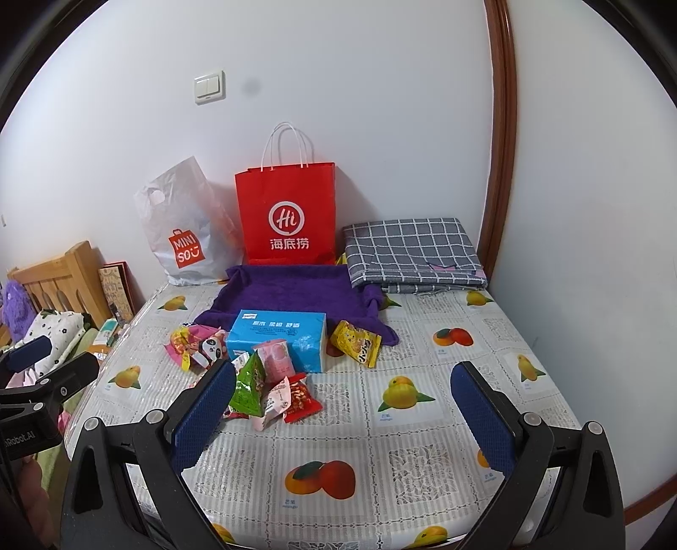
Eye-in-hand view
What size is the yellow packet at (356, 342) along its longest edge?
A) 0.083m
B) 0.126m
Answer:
A
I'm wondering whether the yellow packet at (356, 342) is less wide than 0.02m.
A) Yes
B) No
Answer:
B
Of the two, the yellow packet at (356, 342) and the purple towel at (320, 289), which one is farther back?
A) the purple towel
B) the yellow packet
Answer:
A
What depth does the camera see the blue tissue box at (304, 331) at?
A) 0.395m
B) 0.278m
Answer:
A
